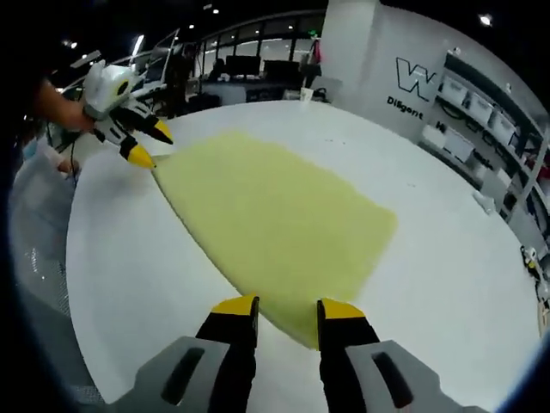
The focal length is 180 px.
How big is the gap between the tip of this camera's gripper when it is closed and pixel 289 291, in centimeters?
2.2

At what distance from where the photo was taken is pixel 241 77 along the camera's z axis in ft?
7.168

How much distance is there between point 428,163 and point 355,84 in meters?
1.985

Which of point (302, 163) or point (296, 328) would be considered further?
point (302, 163)

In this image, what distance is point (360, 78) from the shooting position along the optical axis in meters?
1.686

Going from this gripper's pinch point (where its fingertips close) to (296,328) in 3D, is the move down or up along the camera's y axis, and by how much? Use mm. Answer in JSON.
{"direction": "down", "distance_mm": 34}

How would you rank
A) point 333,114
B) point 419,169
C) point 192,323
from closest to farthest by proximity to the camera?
1. point 192,323
2. point 419,169
3. point 333,114

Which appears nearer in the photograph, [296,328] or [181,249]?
[296,328]

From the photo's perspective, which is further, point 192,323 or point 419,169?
point 419,169

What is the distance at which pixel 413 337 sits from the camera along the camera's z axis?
0.381ft

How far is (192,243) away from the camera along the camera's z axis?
0.168m

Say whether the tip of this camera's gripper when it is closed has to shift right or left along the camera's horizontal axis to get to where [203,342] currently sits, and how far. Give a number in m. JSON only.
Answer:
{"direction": "left", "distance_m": 0.045}

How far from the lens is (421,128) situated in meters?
1.659

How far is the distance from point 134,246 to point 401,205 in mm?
395

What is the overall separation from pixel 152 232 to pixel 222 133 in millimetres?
299

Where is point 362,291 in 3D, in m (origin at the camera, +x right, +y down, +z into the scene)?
(0.075, 0.073, 0.154)

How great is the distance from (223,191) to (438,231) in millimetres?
360

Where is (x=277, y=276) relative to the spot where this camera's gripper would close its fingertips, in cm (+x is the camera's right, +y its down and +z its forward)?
(-1.8, -0.1, 2.7)

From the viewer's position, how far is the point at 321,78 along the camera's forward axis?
1.858 m

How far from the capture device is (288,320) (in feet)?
0.420

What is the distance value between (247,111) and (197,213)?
0.518 m

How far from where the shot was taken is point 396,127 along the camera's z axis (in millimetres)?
1897

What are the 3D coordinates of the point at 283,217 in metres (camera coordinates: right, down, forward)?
(-0.002, 0.002, 0.207)

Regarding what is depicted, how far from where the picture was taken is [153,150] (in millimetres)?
305

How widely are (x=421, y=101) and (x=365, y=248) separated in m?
2.554

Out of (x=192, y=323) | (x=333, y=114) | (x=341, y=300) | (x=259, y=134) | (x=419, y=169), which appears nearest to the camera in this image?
(x=192, y=323)

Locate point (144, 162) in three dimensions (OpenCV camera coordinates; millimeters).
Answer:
(-200, -76, 195)
